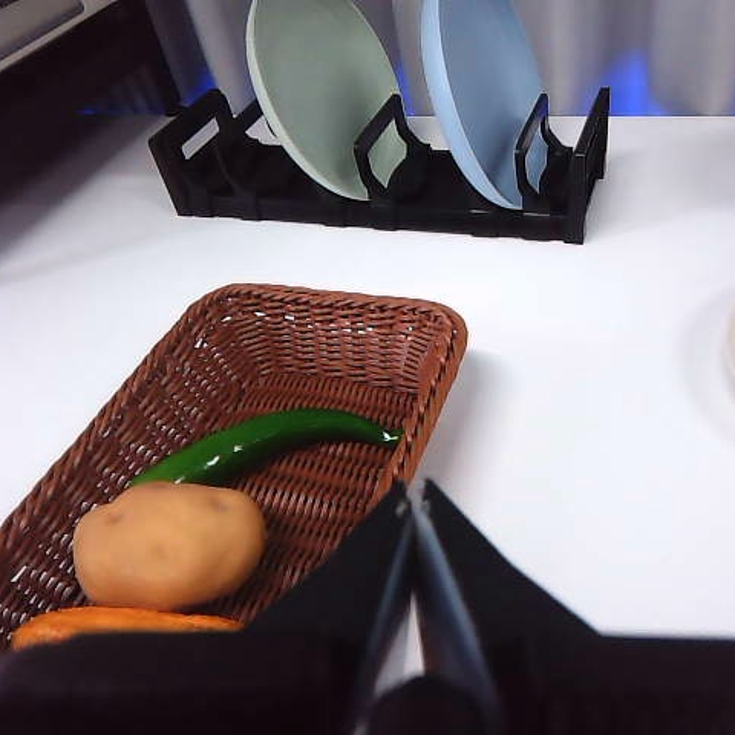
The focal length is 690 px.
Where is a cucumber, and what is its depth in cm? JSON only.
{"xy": [264, 440], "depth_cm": 40.4}
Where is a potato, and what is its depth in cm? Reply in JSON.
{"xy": [167, 545], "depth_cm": 32.2}
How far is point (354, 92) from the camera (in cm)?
65.7
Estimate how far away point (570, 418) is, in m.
0.440
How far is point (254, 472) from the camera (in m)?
0.417
